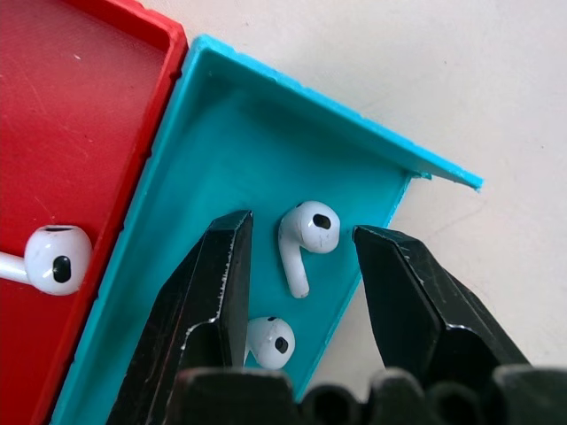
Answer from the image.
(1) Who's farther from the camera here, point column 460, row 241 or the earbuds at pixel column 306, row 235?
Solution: Point column 460, row 241
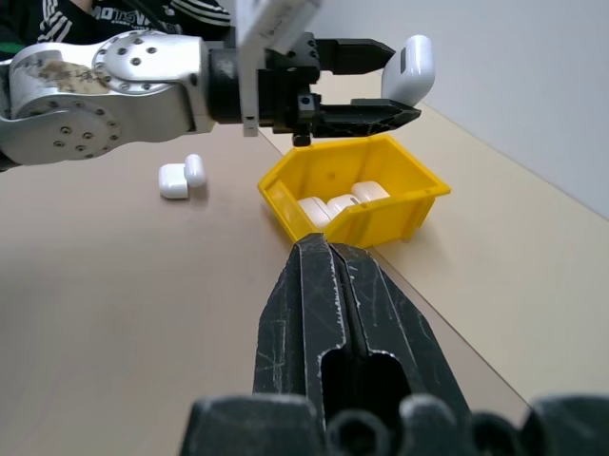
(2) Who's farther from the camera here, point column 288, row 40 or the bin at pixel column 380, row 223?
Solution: The bin at pixel column 380, row 223
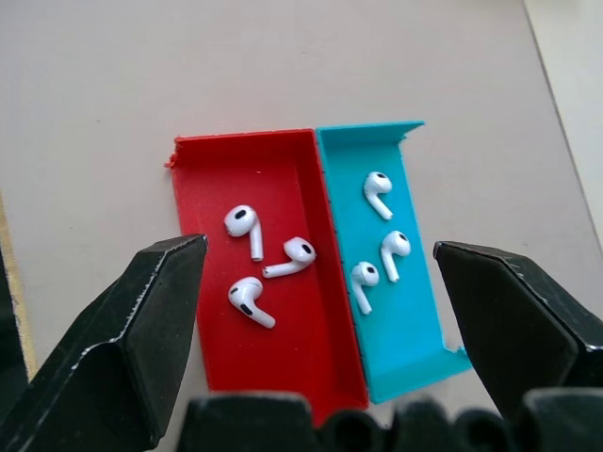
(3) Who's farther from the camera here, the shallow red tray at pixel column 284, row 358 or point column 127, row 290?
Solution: The shallow red tray at pixel column 284, row 358
